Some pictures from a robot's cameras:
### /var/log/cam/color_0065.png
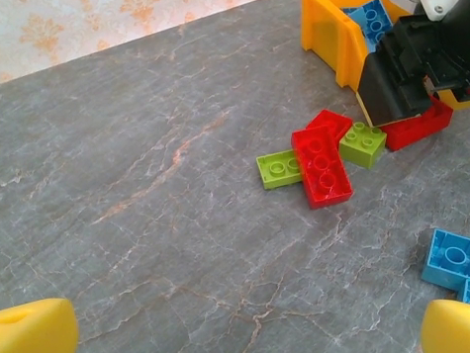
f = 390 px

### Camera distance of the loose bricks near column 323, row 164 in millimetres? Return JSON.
{"answer_mm": 318}

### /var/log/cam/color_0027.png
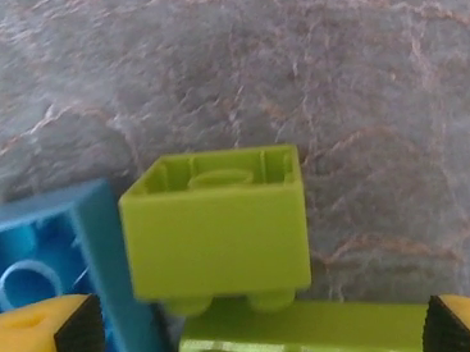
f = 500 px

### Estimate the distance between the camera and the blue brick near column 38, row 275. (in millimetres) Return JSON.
{"answer_mm": 108}

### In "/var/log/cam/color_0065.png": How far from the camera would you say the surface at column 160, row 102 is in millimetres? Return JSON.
{"answer_mm": 453}

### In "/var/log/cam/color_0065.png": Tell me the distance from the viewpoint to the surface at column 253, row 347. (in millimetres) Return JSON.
{"answer_mm": 251}

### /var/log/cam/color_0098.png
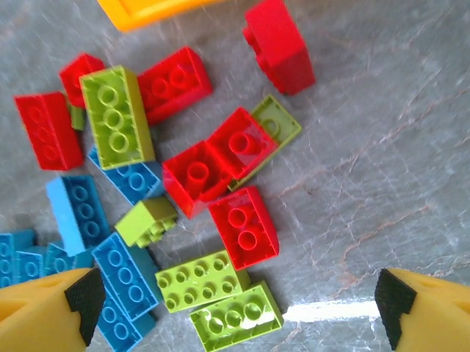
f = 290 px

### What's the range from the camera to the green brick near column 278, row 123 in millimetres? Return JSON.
{"answer_mm": 191}

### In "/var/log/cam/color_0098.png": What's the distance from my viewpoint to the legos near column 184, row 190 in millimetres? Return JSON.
{"answer_mm": 170}

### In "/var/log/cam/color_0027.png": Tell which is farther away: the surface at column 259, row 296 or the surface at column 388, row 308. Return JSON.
{"answer": "surface at column 388, row 308"}

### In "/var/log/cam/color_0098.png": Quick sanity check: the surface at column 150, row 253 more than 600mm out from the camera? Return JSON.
{"answer": false}

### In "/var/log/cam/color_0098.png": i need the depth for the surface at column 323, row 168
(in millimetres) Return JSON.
{"answer_mm": 192}

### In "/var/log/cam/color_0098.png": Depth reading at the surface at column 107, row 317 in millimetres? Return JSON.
{"answer_mm": 230}

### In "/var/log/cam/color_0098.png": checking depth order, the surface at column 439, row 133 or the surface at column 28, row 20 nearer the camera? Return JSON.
{"answer": "surface at column 439, row 133"}

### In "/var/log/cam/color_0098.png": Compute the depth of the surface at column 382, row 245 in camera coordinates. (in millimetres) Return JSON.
{"answer_mm": 181}

